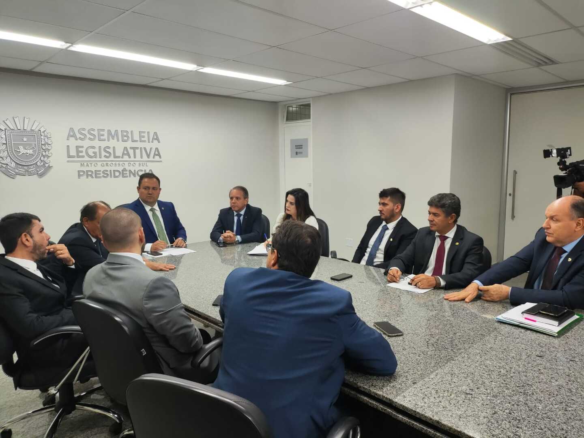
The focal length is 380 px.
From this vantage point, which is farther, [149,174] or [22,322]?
[149,174]

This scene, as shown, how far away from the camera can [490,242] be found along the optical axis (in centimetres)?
568

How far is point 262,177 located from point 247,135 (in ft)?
2.51

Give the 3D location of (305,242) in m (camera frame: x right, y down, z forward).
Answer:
(0.05, 0.09, 1.39)

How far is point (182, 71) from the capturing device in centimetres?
436

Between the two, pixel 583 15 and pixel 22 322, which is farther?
pixel 583 15

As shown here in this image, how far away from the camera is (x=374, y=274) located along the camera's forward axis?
2.71 metres

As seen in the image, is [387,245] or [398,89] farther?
[398,89]

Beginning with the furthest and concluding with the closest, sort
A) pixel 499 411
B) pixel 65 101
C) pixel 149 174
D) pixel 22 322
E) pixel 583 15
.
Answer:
pixel 65 101
pixel 149 174
pixel 583 15
pixel 22 322
pixel 499 411

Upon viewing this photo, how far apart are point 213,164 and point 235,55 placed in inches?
101

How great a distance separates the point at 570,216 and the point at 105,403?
2988 millimetres

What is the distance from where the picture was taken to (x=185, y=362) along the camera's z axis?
187 centimetres

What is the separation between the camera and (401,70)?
4.35m

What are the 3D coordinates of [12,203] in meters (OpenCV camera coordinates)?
(-3.09, -0.18, 4.25)

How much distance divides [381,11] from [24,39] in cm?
288

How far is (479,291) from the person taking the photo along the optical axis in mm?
2160

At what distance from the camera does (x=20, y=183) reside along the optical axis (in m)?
4.29

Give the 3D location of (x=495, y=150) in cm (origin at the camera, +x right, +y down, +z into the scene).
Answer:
(295, -99, 555)

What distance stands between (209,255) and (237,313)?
85.7 inches

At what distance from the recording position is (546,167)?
5.31 metres

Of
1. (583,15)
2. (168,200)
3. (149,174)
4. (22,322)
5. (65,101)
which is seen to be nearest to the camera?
(22,322)

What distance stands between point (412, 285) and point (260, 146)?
4823 mm

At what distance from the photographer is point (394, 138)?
525cm
